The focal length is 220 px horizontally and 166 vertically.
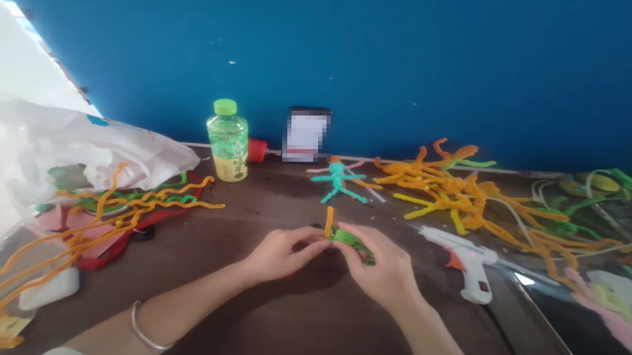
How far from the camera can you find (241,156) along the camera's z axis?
0.359 metres

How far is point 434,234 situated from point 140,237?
1.540ft

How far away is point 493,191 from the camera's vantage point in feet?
1.821

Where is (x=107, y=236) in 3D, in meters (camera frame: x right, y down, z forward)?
(-0.312, 0.120, 0.287)

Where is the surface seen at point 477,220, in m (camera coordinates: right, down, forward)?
(0.270, 0.095, 0.469)

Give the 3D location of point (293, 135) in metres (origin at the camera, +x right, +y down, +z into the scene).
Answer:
(-0.048, -0.121, 0.472)

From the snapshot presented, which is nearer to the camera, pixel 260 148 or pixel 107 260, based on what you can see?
pixel 107 260

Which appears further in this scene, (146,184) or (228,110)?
(146,184)

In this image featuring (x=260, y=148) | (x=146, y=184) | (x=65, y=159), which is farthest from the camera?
(x=260, y=148)

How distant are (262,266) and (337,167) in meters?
0.292

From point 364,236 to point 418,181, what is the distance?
23.3 centimetres

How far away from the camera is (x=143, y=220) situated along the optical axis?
12.62 inches

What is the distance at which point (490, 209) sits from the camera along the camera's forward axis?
0.542m

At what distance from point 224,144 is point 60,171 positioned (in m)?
0.276

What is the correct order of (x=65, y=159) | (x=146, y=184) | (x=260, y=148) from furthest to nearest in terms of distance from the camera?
1. (x=260, y=148)
2. (x=146, y=184)
3. (x=65, y=159)

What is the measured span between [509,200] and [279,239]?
0.475 m

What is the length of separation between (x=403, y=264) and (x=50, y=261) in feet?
1.444

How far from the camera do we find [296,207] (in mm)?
420

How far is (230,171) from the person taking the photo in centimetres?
38.4

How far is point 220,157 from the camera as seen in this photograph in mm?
344

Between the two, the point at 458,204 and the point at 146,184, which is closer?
the point at 146,184

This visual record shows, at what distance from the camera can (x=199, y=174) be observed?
41.6 cm

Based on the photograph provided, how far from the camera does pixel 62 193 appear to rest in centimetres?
27.1
